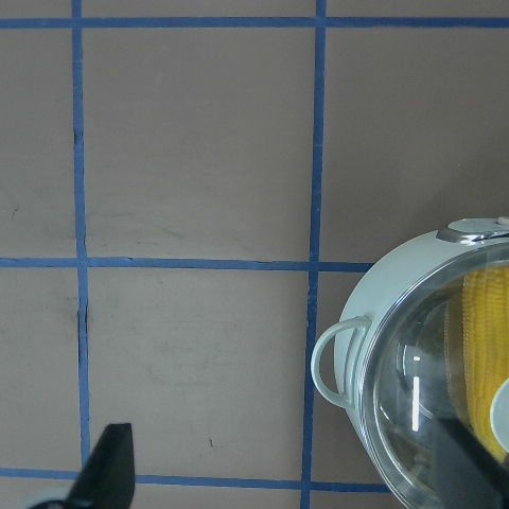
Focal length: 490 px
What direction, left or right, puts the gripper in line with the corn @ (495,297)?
right

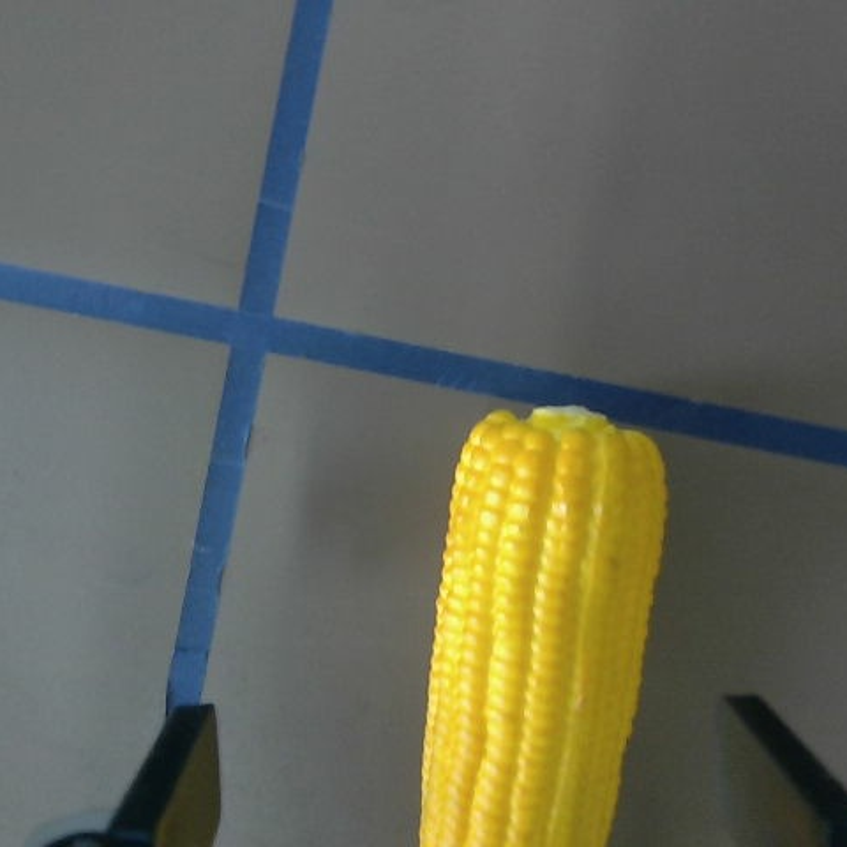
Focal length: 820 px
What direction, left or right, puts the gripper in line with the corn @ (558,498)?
right

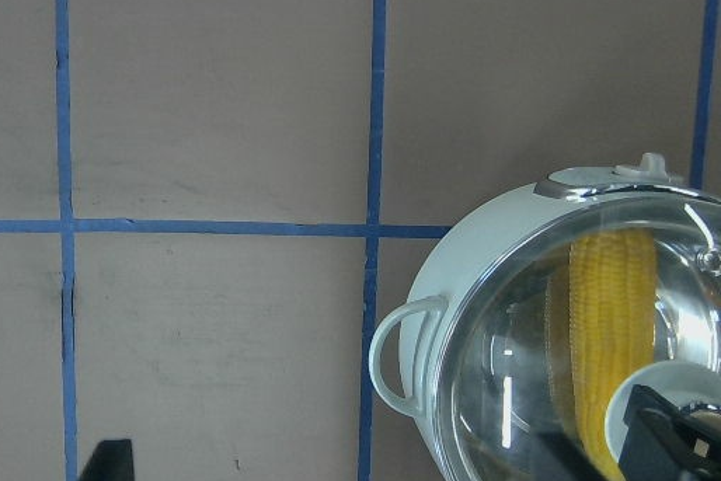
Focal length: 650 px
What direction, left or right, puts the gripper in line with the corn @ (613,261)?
right

